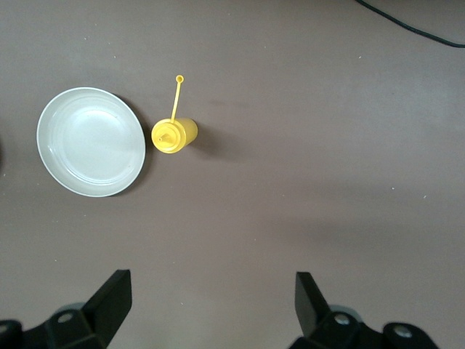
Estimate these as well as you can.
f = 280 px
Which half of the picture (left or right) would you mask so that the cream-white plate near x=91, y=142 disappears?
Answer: Left
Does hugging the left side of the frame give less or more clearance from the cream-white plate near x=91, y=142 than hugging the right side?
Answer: Less
